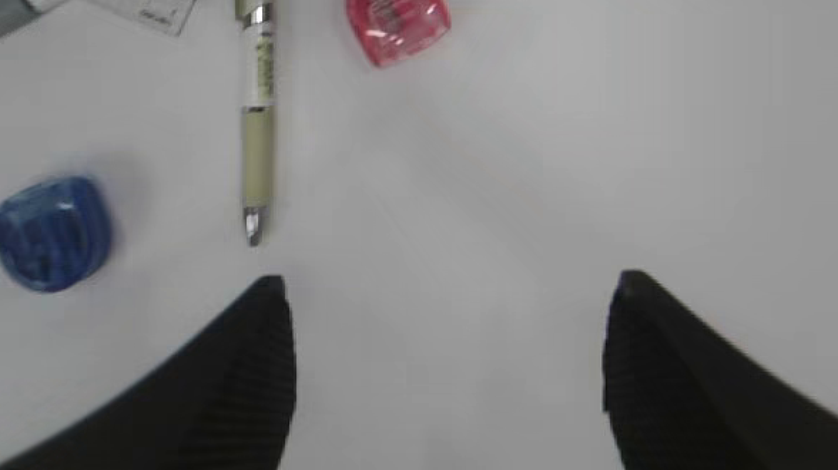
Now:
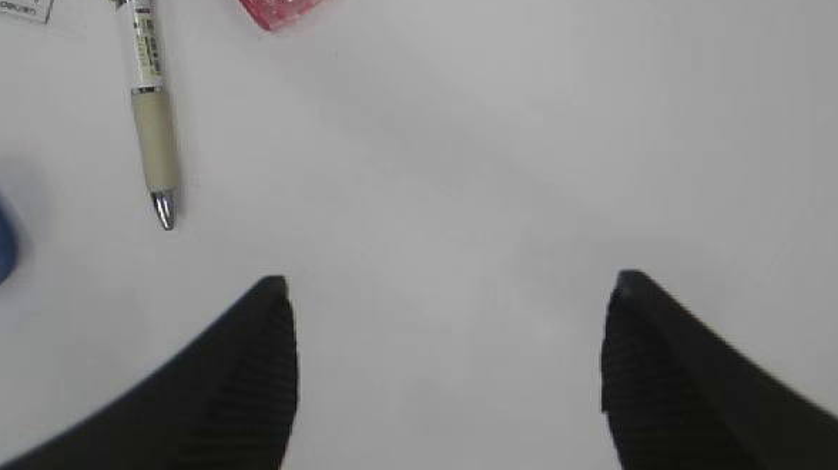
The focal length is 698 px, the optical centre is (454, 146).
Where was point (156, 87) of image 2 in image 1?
[265, 107]
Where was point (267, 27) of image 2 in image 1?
[377, 64]
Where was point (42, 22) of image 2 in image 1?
[174, 33]
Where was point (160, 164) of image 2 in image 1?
[258, 180]
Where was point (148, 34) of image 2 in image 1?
[268, 57]
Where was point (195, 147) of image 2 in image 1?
[292, 169]
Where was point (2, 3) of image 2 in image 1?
[141, 12]
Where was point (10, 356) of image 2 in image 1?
[86, 344]
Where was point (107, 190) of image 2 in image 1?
[204, 197]
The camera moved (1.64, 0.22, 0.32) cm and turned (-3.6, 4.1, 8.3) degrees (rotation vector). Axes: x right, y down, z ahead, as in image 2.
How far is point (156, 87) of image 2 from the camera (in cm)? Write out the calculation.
Match in image 1: (265, 107)
Lens distortion: small
Corrected for the turn = (265, 107) rotated by (3.6, -4.1, -8.3) degrees = (202, 94)
Shift in x = 202 − 156 = 46 px
Pixels from centre = 202 − 454 = -252 px
Depth = (focal length × move right − pixels from centre × move ahead) / shift = (698 × 1.64 − (-252) × 0.32) / 46 = (1144.72 − (-80.64)) / 46 = 1225.36 / 46 = 26.6 cm
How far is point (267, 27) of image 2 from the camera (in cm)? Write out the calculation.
Match in image 1: (377, 64)
Lens distortion: small
Corrected for the turn = (377, 64) rotated by (3.6, -4.1, -8.3) degrees = (311, 34)
Shift in x = 311 − 267 = 44 px
Pixels from centre = 311 − 454 = -143 px
Depth = (focal length × move right − pixels from centre × move ahead) / shift = (698 × 1.64 − (-143) × 0.32) / 44 = (1144.72 − (-45.76)) / 44 = 1190.48 / 44 = 27.1 cm
